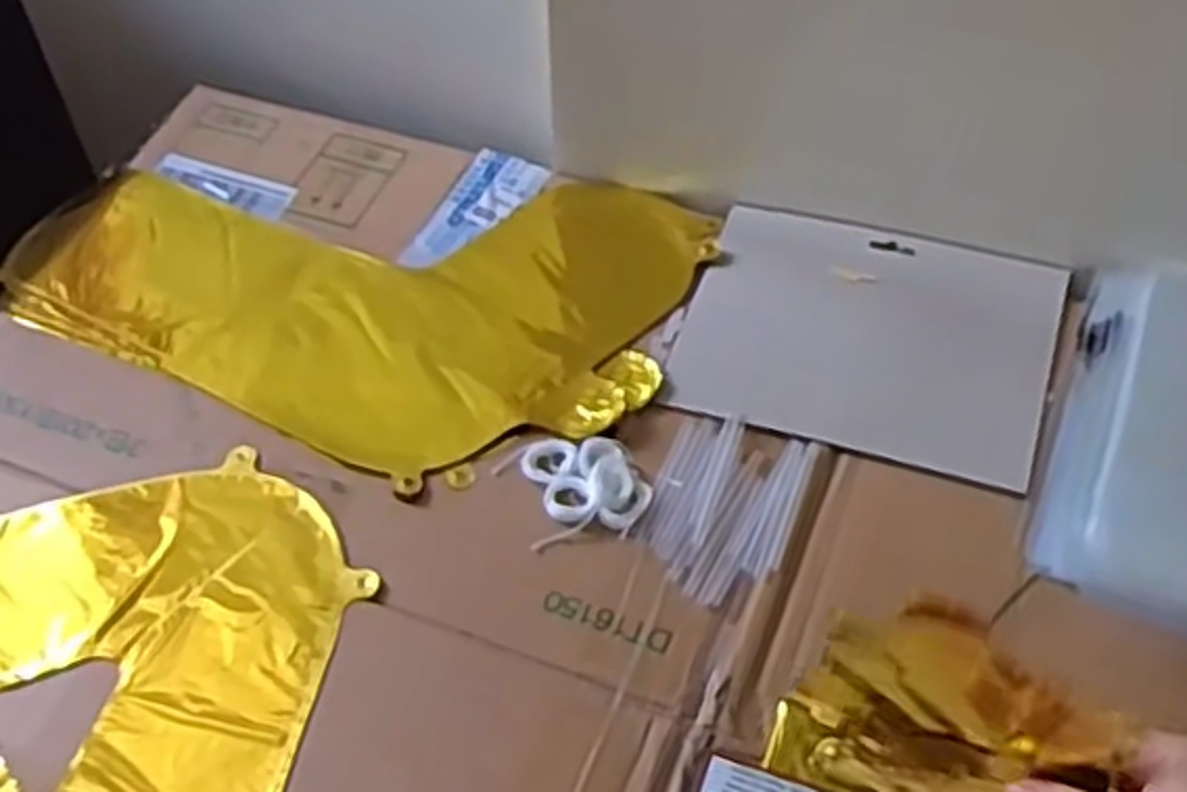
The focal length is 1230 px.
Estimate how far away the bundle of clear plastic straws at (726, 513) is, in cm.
62.1
